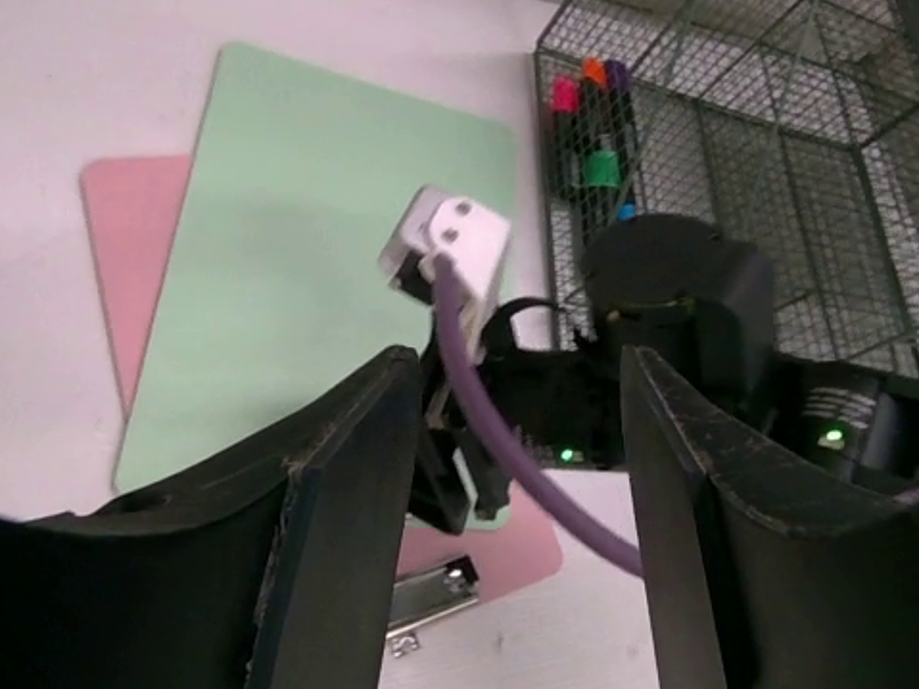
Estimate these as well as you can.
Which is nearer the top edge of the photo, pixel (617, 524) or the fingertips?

The fingertips are closer to the top edge than pixel (617, 524).

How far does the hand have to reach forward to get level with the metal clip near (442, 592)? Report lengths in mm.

About 45mm along the axis.

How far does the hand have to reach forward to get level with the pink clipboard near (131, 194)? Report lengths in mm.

About 230mm along the axis.

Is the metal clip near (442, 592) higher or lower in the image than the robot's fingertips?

In the image, the metal clip near (442, 592) appears lower than the robot's fingertips.

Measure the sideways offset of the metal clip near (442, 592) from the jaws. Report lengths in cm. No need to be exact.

Maybe 5cm left.

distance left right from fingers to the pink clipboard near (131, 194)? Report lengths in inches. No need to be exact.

Roughly 9in left.

